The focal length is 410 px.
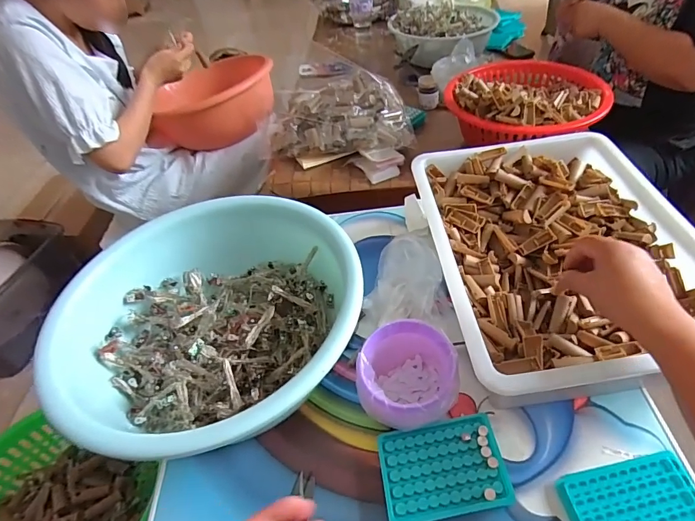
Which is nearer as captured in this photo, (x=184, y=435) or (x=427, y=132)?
(x=184, y=435)

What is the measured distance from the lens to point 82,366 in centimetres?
50.6

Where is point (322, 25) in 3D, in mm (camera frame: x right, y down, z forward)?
(-89, -895, 1593)

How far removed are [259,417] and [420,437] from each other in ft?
0.594

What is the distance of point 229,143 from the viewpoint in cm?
110.9

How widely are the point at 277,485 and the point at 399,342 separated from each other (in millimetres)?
235

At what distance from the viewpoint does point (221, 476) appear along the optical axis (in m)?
0.514

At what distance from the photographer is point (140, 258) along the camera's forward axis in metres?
0.618

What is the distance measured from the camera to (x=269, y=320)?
1.888ft

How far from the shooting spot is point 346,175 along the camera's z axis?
34.88 inches

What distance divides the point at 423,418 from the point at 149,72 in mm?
920

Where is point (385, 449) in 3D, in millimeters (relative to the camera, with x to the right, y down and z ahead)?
(44, 212, 463)

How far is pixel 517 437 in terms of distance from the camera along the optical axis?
467 millimetres

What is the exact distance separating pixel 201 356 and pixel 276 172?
49.9cm

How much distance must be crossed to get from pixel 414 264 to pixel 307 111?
0.523 meters

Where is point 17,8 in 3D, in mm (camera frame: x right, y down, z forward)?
(-587, -454, 804)

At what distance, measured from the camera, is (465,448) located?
0.449 meters

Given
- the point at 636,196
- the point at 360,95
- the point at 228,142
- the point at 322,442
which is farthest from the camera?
the point at 228,142

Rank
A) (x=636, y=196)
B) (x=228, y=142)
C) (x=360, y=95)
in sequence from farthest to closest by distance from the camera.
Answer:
(x=228, y=142)
(x=360, y=95)
(x=636, y=196)

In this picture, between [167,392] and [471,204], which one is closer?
[167,392]

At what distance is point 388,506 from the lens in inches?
16.73

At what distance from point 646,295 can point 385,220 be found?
0.454 m

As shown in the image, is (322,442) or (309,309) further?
(309,309)
